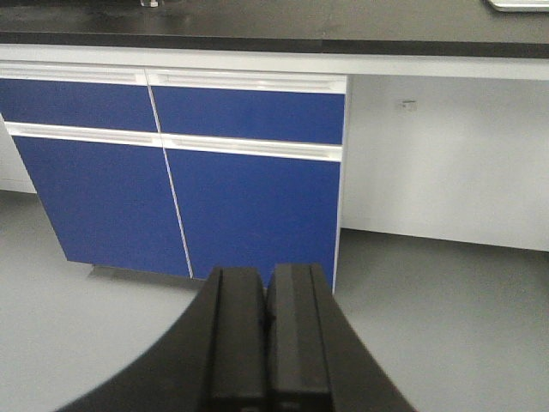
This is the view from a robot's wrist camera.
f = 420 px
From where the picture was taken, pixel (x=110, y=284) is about 1331 mm away.
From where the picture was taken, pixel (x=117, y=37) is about 794 mm away.
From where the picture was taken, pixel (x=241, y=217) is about 1000 mm away.
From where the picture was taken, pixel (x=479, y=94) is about 1063 mm away.
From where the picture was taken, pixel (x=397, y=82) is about 1091 mm away.
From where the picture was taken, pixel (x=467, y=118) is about 1108 mm away.
